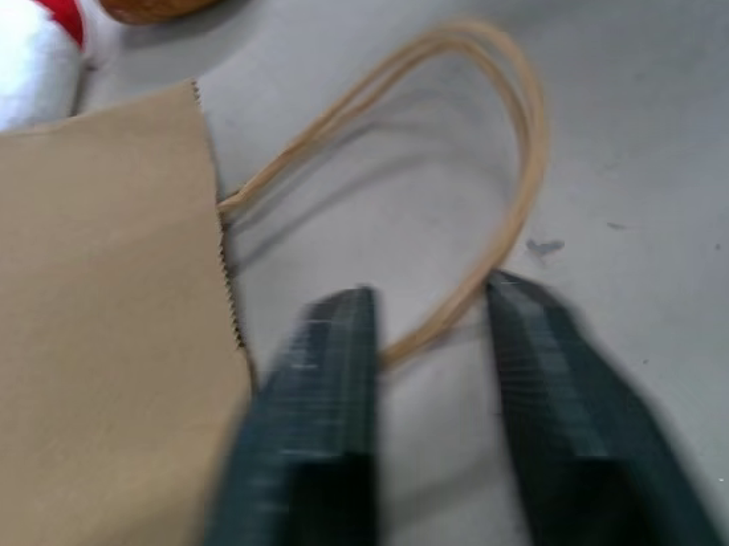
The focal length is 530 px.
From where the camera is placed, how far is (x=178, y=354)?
0.127m

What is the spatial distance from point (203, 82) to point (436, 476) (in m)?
0.175

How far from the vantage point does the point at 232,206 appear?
159mm

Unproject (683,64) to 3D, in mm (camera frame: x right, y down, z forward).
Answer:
(75, -49, 121)

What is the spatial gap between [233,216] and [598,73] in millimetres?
107

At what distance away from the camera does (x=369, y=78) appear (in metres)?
0.161

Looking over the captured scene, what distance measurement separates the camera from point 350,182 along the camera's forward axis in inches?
5.75

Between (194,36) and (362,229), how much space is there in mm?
148

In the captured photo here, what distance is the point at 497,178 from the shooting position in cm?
12.6

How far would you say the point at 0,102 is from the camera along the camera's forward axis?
0.210 meters

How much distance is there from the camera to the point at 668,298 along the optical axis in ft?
0.327

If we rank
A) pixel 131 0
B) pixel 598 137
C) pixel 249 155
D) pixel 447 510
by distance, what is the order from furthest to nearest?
pixel 131 0
pixel 249 155
pixel 598 137
pixel 447 510

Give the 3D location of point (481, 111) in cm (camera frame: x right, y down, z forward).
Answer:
(3.1, -4.2, 13.6)

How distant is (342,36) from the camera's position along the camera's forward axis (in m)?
0.180

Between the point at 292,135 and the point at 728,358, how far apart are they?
5.05 inches

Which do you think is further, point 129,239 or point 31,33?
point 31,33

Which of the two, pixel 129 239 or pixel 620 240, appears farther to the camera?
pixel 129 239

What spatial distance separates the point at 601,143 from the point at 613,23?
39mm

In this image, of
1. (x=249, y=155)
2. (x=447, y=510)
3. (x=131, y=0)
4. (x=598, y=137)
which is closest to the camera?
(x=447, y=510)

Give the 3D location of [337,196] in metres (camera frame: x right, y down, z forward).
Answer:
(-0.007, -0.021, 0.146)

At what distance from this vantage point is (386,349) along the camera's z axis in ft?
0.383

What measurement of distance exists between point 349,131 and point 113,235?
0.242 ft
